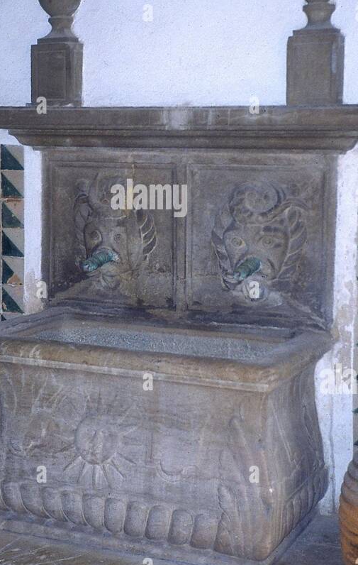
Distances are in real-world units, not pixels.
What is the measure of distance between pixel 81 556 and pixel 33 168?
1.50 meters

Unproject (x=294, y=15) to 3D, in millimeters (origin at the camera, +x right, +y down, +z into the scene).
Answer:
(399, -918, 3255)

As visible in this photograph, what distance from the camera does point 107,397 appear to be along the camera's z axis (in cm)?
292

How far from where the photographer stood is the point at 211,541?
2.80 metres

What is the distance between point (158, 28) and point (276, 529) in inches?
70.9

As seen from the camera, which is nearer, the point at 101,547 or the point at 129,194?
the point at 101,547

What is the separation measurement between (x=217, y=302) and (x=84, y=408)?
0.71 m

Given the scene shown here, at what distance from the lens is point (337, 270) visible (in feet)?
10.7

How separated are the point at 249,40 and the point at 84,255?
3.30 ft

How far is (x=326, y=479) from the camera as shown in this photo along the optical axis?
3.27 meters

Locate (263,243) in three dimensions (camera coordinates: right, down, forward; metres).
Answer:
(0.29, -0.14, 3.32)

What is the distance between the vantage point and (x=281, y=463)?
282cm

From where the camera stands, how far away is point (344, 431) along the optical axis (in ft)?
10.8

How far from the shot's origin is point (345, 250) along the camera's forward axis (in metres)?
3.23

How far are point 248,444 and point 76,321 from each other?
102 cm

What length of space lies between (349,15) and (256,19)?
1.09 ft

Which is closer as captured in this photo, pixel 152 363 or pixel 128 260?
pixel 152 363

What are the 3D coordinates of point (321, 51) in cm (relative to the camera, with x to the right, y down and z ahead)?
(47, -76, 312)

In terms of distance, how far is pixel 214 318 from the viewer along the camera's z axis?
3.41 m

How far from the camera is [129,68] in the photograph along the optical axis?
3.51 metres

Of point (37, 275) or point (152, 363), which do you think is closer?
point (152, 363)
